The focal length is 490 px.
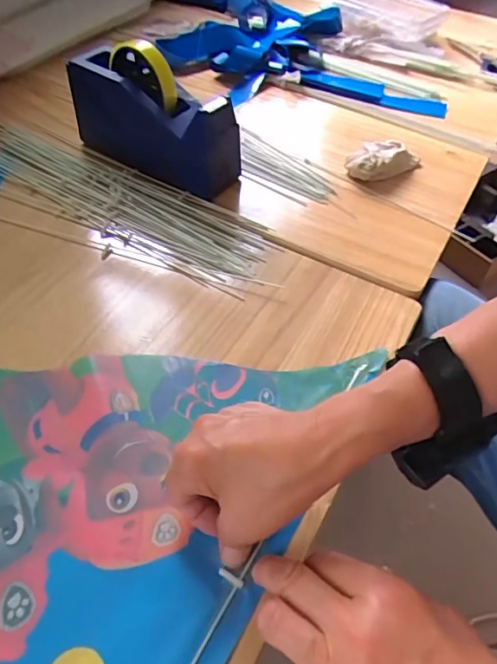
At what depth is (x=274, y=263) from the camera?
499 mm

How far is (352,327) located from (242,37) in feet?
1.807

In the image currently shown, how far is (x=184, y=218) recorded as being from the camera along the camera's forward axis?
52.1 cm

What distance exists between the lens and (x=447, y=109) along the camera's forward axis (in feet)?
2.272

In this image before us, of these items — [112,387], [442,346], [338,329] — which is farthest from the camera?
[338,329]

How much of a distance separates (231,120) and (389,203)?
198 mm

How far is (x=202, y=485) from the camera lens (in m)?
0.284

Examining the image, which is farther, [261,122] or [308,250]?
[261,122]

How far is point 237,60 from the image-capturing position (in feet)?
2.404

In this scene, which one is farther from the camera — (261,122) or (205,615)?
(261,122)

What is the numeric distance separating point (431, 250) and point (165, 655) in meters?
0.423

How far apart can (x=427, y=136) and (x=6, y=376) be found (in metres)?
0.580

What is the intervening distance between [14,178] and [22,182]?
12mm

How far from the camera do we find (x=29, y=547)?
320mm

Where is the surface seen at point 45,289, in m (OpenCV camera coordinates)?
(-0.195, -0.041, 0.469)

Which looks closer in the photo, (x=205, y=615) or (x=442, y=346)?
(x=442, y=346)

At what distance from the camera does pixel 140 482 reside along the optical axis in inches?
13.60

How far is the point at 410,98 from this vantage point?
2.329 feet

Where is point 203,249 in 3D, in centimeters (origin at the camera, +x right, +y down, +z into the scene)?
(-4.5, -8.4, 49.9)

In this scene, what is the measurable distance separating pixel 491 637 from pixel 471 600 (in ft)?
0.175

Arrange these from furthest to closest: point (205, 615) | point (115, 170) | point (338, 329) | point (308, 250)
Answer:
point (115, 170), point (308, 250), point (338, 329), point (205, 615)

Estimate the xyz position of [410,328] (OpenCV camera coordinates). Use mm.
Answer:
(150, -3, 451)

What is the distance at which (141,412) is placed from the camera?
384 millimetres
